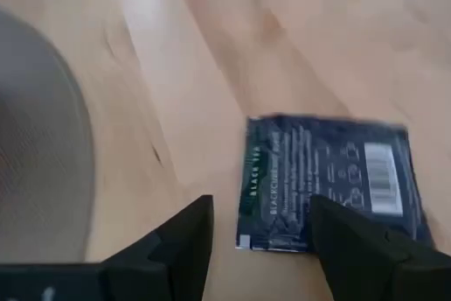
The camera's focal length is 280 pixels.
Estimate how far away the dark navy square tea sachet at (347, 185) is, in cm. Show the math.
Actual size ≈ 7.2 cm
Edge pixels: (243, 182), (416, 188)
Apparent size = √((416 - 243)² + (188 - 182)²) = 173 px
Distance from the camera = focal length × actual size / apparent size = 280 × 7.2 / 173 = 11.7 cm
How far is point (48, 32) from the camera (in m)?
0.174
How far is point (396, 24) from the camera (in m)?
0.185
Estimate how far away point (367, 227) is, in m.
0.075
